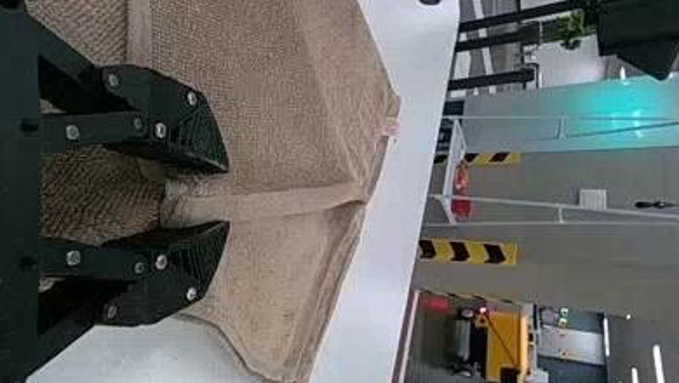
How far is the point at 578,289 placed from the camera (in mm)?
2055

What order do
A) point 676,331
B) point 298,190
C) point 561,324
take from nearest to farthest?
point 298,190 < point 676,331 < point 561,324

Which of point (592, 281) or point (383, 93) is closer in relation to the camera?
point (383, 93)

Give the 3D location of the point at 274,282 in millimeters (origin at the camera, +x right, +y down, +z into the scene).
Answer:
(-44, 62, 259)

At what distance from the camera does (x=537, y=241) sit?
191.3cm

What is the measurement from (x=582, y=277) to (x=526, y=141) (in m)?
0.845

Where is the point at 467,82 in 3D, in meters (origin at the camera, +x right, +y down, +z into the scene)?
(0.721, -0.613, 2.093)

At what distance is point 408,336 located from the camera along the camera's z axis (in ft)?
9.530

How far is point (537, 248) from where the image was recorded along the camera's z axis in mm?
1902

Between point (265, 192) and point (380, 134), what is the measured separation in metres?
0.190

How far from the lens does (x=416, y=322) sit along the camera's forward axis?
3131mm

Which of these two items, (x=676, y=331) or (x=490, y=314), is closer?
(x=490, y=314)

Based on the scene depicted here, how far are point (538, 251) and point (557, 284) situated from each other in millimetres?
348

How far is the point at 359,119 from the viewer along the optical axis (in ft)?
1.180

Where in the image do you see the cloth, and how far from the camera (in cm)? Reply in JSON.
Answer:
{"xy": [192, 204], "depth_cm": 19.7}

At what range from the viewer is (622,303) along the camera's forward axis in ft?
6.751

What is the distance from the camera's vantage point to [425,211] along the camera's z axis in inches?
89.81

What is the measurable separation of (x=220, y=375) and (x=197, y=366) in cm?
2.0
